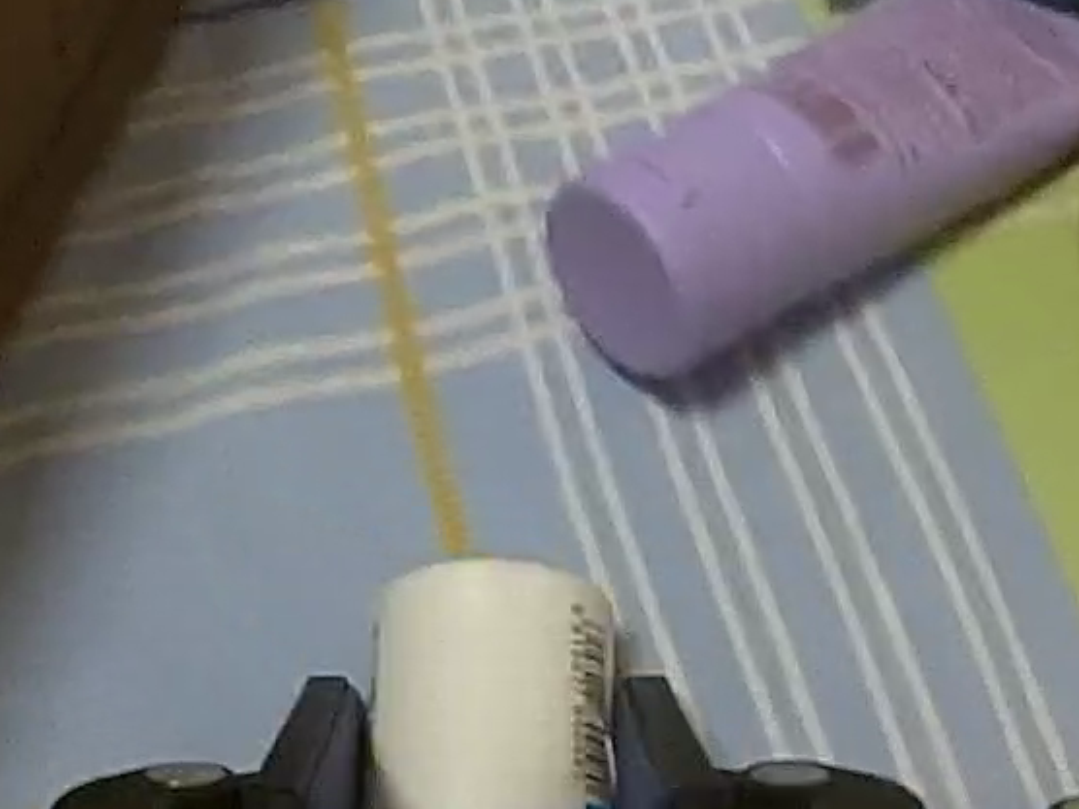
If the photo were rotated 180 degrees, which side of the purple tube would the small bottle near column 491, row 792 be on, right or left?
right
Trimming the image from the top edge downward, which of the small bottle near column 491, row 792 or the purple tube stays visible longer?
the small bottle
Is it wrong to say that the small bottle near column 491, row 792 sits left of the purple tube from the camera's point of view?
no
